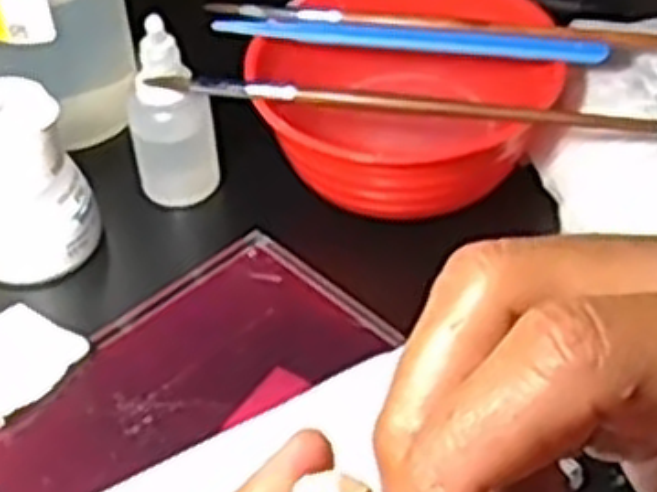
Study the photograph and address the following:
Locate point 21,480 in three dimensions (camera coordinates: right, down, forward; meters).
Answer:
(-0.094, 0.072, 0.365)

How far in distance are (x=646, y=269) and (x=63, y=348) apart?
23.6 centimetres

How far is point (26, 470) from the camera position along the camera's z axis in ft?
1.207

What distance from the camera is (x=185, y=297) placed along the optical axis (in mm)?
418

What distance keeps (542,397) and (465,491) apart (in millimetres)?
19

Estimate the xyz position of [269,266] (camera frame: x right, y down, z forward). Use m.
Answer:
(-0.021, 0.007, 0.426)

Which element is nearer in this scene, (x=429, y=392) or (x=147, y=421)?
(x=429, y=392)

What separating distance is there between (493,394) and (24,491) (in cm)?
21.8

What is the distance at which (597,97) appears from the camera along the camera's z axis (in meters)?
0.439

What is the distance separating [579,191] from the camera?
1.423 feet

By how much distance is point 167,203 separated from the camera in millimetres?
464

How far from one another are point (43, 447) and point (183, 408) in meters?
0.046

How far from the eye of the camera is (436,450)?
0.191 metres

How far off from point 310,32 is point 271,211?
72mm

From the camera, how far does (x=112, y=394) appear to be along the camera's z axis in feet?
1.271

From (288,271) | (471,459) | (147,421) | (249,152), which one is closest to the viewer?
(471,459)

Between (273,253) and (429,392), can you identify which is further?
(273,253)

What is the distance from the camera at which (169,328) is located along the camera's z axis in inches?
16.11

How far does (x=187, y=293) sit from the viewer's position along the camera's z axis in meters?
0.420

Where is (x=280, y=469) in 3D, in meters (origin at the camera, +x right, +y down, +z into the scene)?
(-0.008, 0.039, 0.210)

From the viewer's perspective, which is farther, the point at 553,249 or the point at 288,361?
the point at 288,361

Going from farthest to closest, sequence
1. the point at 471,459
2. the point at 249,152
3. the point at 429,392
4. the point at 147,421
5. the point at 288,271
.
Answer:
the point at 249,152
the point at 288,271
the point at 147,421
the point at 429,392
the point at 471,459

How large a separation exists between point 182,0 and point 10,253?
22.0cm
